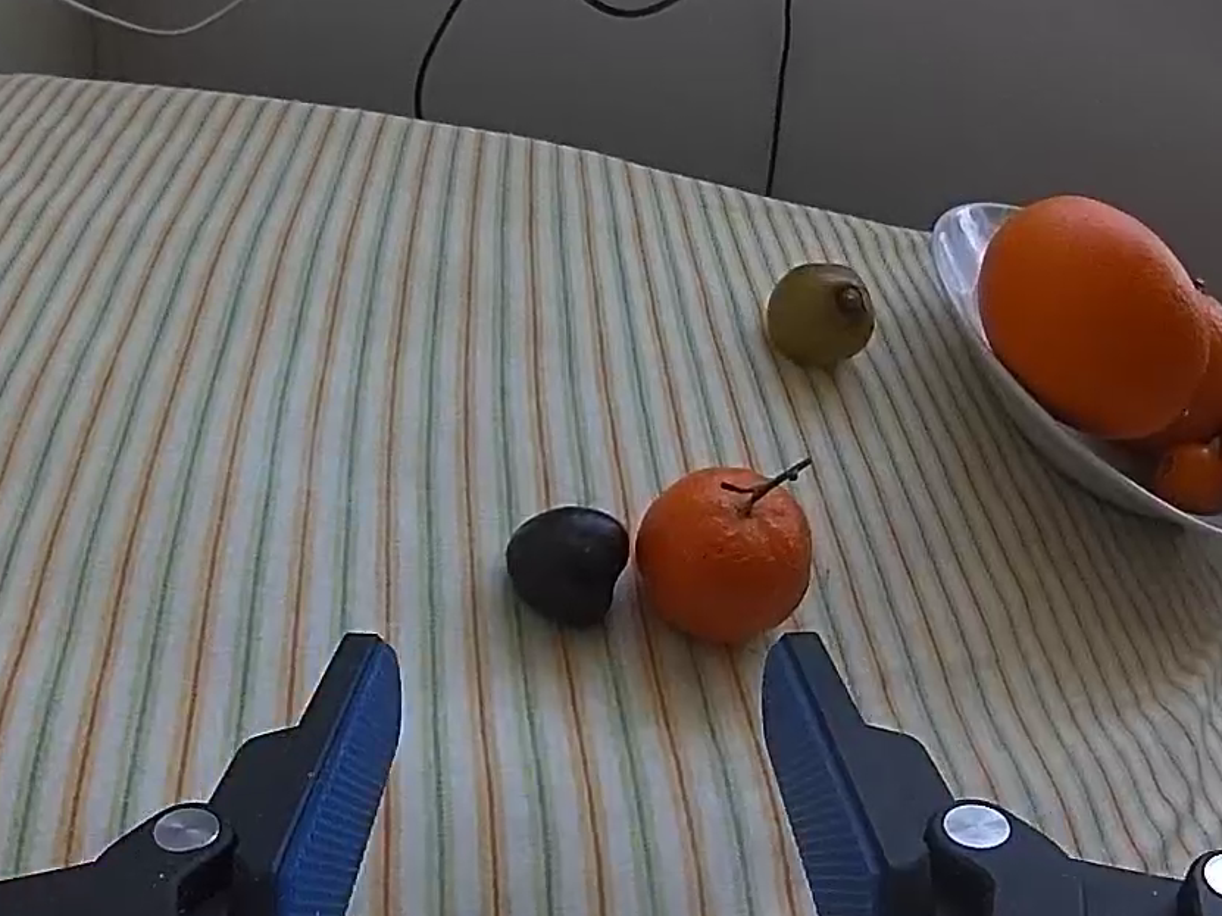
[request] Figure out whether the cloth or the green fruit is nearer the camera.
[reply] The cloth
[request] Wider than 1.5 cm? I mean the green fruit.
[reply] Yes
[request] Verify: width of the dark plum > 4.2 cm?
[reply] No
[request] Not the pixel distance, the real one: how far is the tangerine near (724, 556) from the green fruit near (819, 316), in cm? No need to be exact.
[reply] Around 11 cm
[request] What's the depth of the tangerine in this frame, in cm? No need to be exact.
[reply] Around 18 cm
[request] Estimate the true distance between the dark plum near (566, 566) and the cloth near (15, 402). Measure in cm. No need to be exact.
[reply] Around 14 cm
